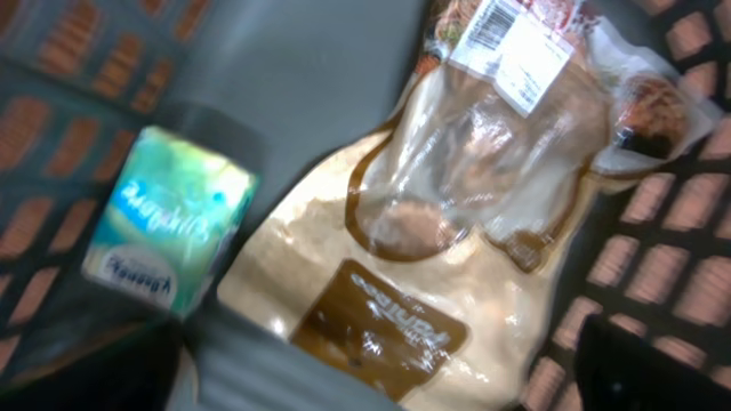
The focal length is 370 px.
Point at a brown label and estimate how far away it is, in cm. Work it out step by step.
Position in the image: (371, 331)
Endpoints: (317, 299), (439, 369)
Size in the image = √((439 − 317)² + (369 − 299)²) = 141 px
True size ≈ 7.1 cm
Distance = focal length × true size / size in the image = 370 × 7.1 / 141 = 18.6 cm
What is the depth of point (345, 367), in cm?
19.5
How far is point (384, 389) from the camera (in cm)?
19.5
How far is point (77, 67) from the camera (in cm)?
12.7
